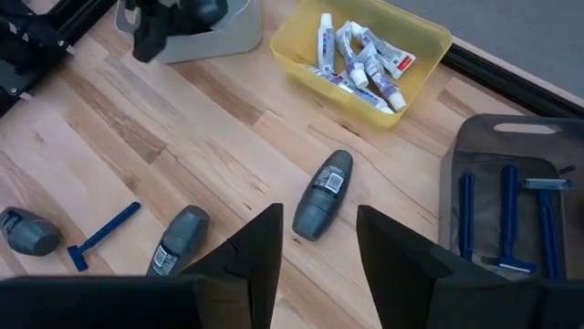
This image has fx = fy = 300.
[INFO] deeper object, the surface at (277, 293) vs the surface at (202, 110): surface at (202, 110)
[INFO] farther from viewpoint the surface at (64, 147) vs the surface at (394, 59): surface at (64, 147)
[INFO] the surface at (430, 185) distance from lens (m): 0.357
